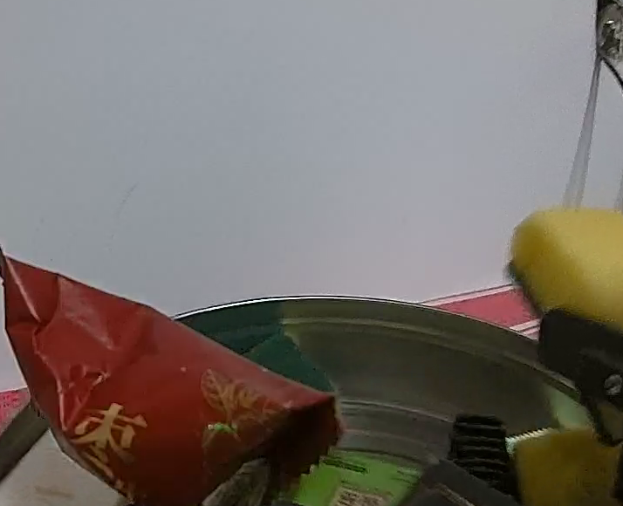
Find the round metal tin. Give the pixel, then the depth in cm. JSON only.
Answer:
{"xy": [419, 342], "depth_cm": 26.6}

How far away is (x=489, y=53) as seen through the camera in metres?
0.407

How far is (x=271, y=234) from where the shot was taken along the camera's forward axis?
352 millimetres

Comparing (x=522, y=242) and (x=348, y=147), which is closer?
(x=522, y=242)

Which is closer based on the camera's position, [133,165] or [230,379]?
[230,379]

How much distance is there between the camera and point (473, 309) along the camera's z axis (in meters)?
0.444

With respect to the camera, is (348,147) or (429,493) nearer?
(429,493)

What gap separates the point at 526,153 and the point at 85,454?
478 mm

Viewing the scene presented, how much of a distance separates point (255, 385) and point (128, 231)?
0.243 metres

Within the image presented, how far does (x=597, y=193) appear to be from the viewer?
22.02 inches

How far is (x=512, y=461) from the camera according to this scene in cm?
19.6

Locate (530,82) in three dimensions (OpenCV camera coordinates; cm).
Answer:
(20.2, -15.5, 44.3)

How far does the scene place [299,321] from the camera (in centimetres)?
26.7

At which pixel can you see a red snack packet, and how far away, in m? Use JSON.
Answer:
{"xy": [154, 399], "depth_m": 0.074}

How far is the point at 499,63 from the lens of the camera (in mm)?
416

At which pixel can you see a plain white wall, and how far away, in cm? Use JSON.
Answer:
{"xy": [114, 28], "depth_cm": 25.6}

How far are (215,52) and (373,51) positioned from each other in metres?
0.115

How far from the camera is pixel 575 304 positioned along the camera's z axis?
0.148m

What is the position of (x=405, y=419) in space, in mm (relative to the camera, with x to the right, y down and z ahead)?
(47, 78, 249)

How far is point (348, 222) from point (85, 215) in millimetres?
182
